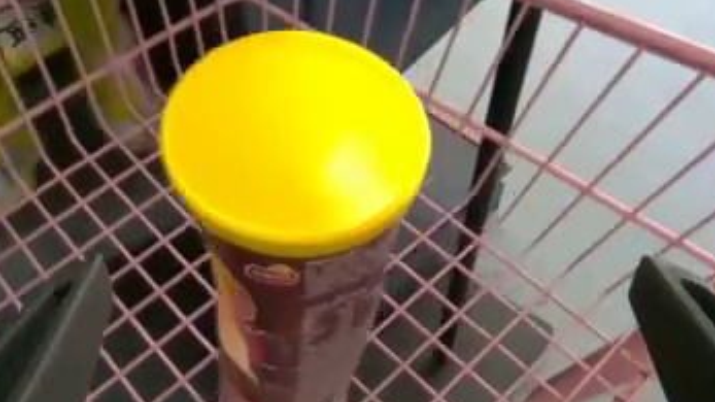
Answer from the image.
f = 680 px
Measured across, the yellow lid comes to 0.074 m.
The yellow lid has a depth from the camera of 0.188 m.
